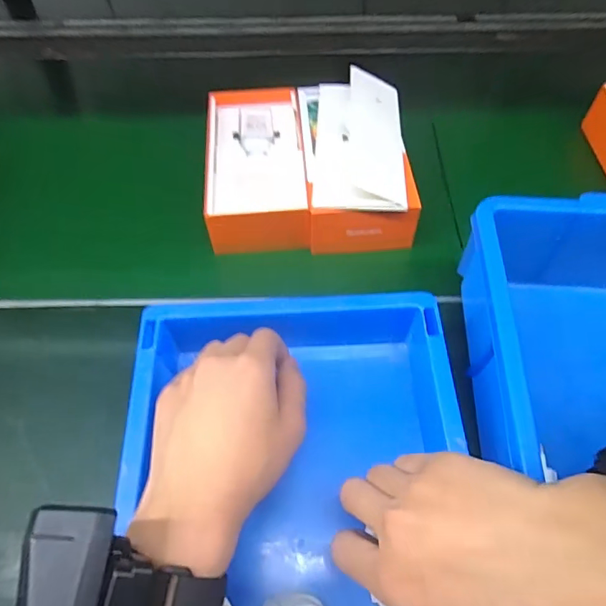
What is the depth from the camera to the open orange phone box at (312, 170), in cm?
47.9
